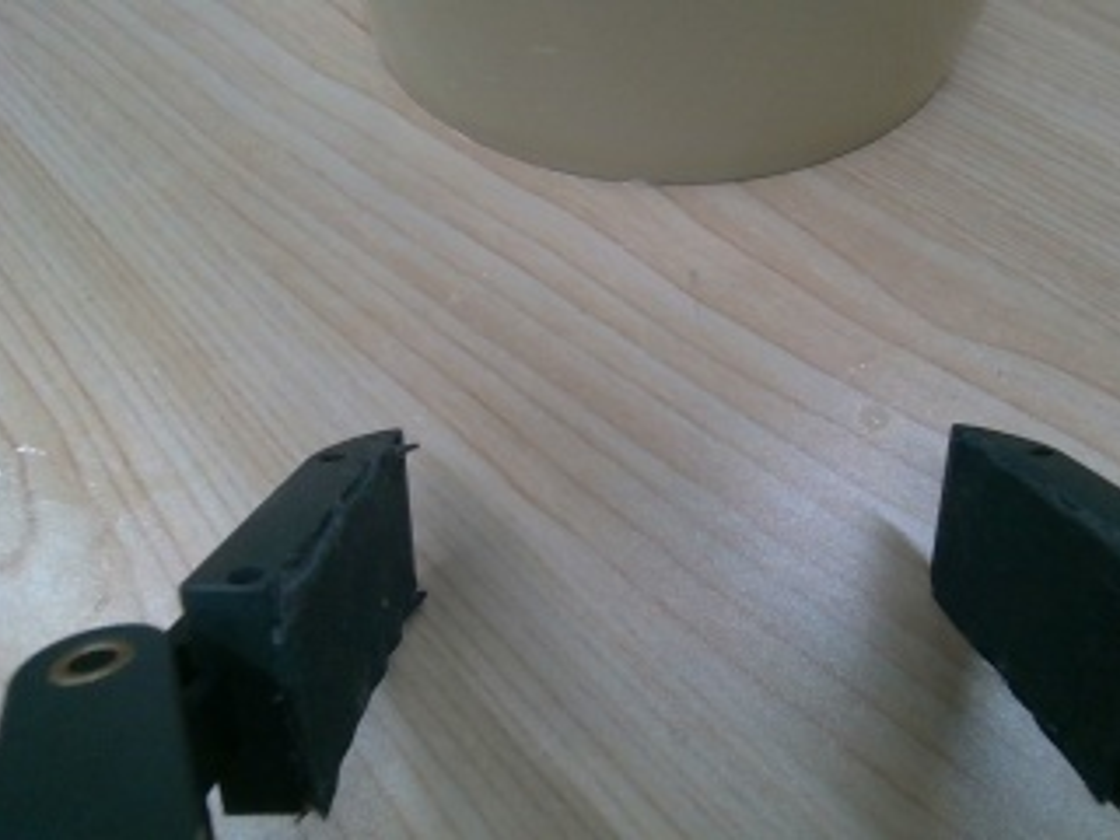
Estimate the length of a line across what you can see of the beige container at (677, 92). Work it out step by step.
True span: about 10.1 cm
Edge pixels: (411, 91), (932, 91)
Span in pixels = 932 - 411 = 521 px
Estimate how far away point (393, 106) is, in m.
0.154
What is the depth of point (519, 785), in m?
0.092
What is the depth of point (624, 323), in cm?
12.6
